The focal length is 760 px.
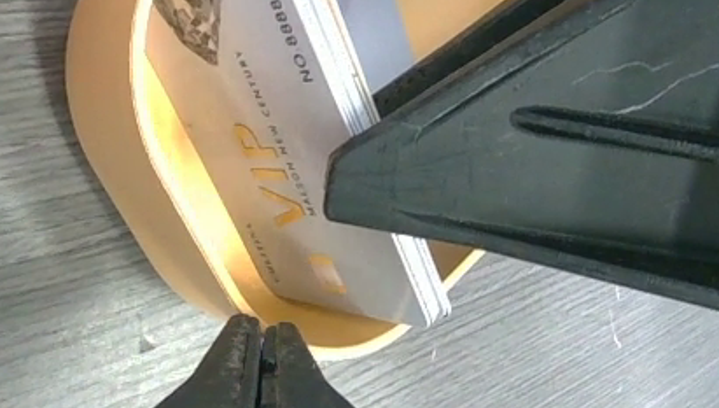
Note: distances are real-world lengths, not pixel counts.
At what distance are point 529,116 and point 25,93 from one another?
0.330ft

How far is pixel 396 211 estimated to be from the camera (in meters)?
0.135

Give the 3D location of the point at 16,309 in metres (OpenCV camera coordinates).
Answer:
(-0.074, 0.023, 0.155)

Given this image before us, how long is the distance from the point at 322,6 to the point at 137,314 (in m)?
0.087

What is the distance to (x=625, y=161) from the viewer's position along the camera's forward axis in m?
0.132

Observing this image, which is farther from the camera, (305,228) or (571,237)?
(305,228)

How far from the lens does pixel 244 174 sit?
16.3 cm

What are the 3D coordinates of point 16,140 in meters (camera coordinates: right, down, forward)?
(-0.072, -0.013, 0.152)

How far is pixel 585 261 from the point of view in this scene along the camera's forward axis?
13.2cm

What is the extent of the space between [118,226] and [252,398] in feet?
0.280

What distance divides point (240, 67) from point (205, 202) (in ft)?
0.134

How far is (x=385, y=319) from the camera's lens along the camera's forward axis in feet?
0.551

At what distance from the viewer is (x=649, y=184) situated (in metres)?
0.133

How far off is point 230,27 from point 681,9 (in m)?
0.075

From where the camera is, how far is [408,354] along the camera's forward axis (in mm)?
238

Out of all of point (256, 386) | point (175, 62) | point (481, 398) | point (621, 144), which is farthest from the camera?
point (481, 398)

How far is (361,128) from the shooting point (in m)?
0.144

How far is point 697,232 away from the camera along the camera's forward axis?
0.135m

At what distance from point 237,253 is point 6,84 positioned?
0.213 ft

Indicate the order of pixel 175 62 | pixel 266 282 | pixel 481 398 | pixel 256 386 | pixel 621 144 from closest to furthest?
pixel 256 386 < pixel 621 144 < pixel 175 62 < pixel 266 282 < pixel 481 398

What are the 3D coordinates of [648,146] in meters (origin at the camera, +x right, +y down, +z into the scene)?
(0.046, -0.009, 0.129)

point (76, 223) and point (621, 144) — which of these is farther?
point (76, 223)

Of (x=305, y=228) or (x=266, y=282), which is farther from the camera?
(x=266, y=282)
